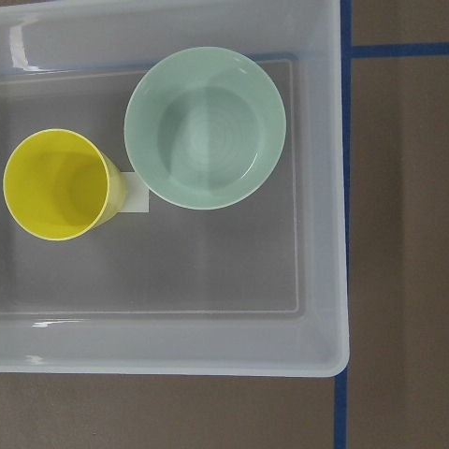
how wide the pale green bowl is?
a: 11.9 centimeters
b: 3.1 centimeters
c: 6.1 centimeters
-> a: 11.9 centimeters
